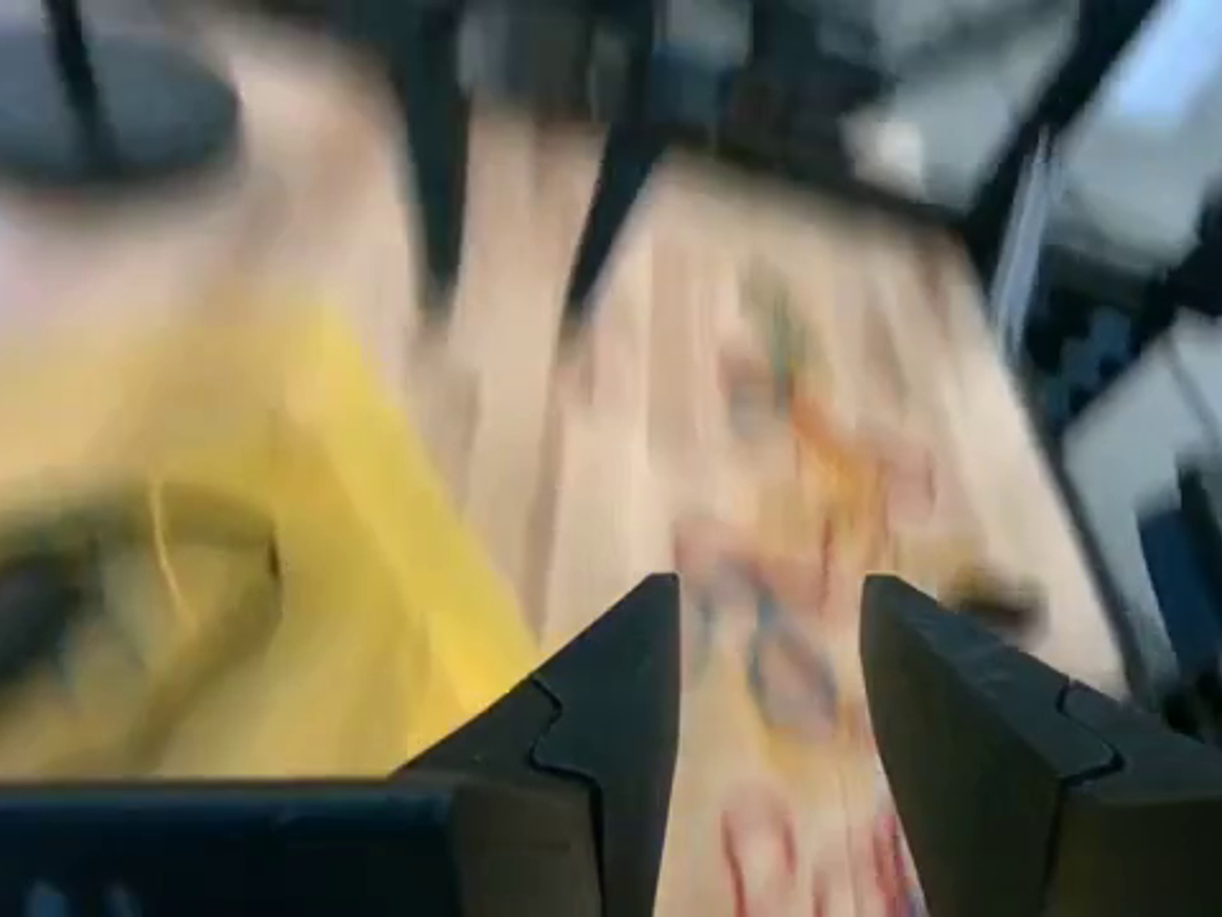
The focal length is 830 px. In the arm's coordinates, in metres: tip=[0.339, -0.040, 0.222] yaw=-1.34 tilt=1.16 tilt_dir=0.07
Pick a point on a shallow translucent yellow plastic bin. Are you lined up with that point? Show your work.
Shallow translucent yellow plastic bin: pixel (230, 406)
Going straight down, the gripper lands: below the picture
Offset right in the picture ≈ -0.153 m
Offset up in the picture ≈ 0.204 m
Picture right, in the arm's axes = (cos(yaw), sin(yaw)) = (cos(-1.34), sin(-1.34)) = (0.229, -0.973)
Picture up, in the arm's axes = (-sin(yaw), cos(yaw)) = (0.973, 0.229)
Move = offset right × picture right + offset up × picture up = -0.153 × (0.229, -0.973) + 0.204 × (0.973, 0.229) = (0.163, 0.196) m
Goal = tip + move = (0.339, -0.040) + (0.163, 0.196) = (0.502, 0.156) m
Length of the move = √(0.163² + 0.196²) = 0.255 m
Lined up (within 0.02 m)? 0.255 ≥ 0.02, so no
